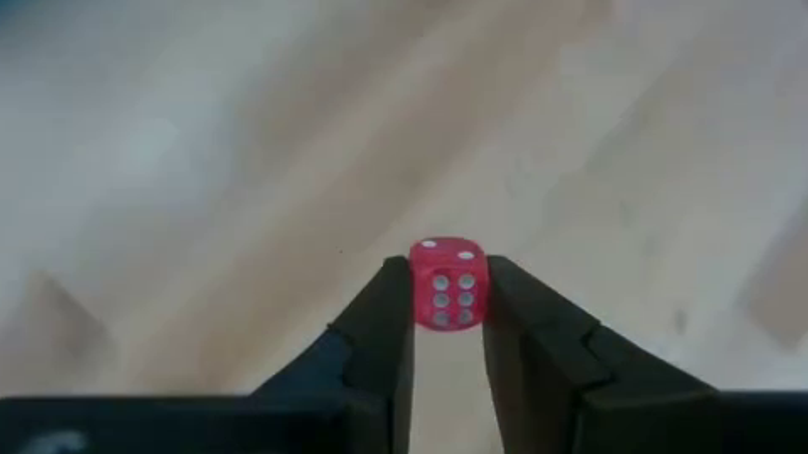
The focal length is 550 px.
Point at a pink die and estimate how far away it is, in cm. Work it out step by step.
Pixel: (451, 272)
Opposite edges: (449, 238), (449, 329)
Apparent span = 329 - 238 = 91 px
True span: about 1.6 cm
Depth = focal length * true span / apparent span = 550 * 1.6 / 91 = 9.7 cm
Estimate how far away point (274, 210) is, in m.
0.212
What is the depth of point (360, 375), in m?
0.062
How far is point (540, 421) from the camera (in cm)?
7.1
